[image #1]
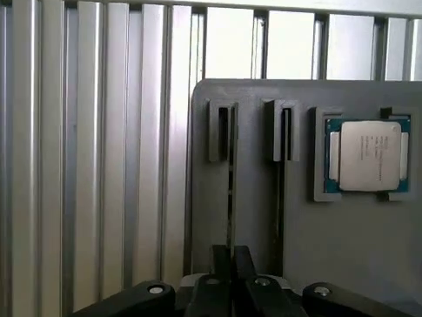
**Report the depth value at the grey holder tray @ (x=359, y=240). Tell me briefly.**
22.3 cm.

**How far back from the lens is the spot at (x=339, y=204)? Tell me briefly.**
Roughly 22.1 cm from the viewpoint.

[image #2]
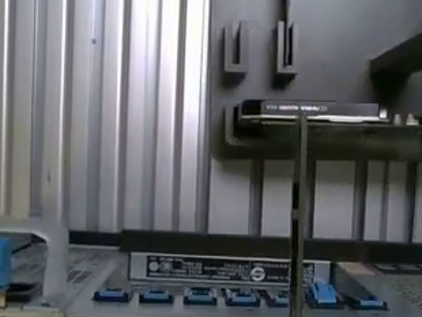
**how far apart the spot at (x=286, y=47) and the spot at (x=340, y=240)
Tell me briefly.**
They're about 14.3 cm apart.

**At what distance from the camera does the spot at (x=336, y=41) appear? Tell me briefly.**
I'd estimate 39.0 cm.

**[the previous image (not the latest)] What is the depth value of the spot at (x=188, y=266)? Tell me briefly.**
The spot at (x=188, y=266) sits about 22.3 cm away.

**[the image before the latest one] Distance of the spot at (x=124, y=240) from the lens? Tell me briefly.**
Around 22.0 cm.

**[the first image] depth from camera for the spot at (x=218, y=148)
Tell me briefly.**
The camera is 20.1 cm from the spot at (x=218, y=148).

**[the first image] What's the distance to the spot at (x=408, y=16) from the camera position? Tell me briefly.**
The depth is 22.7 cm.

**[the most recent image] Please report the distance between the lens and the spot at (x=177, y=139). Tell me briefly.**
The depth is 39.6 cm.

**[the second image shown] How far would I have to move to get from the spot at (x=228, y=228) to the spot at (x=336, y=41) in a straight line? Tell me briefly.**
About 15.8 cm apart.

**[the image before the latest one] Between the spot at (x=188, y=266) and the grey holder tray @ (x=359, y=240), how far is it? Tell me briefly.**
That's roughly 11.2 cm.

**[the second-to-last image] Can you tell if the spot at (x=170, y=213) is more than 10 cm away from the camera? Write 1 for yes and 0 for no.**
1

